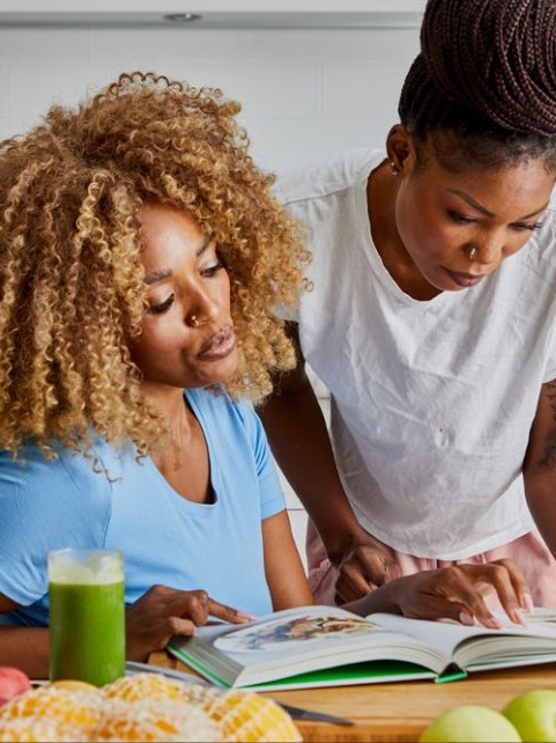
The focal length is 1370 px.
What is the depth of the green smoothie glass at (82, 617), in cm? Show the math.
Edges: (87, 549), (88, 684)
Actual size: about 10.3 cm
Size in pixels = sqrt((88 - 87)^2 + (684 - 549)^2) = 135 px
Distance from the camera = focal length * actual size / size in pixels = 1370 * 10.3 / 135 = 104.5 cm
